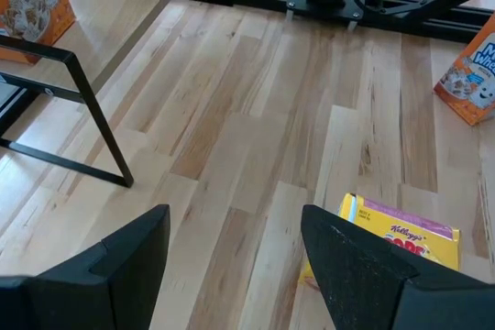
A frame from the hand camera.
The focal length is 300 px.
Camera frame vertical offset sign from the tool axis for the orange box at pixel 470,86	Up.
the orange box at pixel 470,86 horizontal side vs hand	Right.
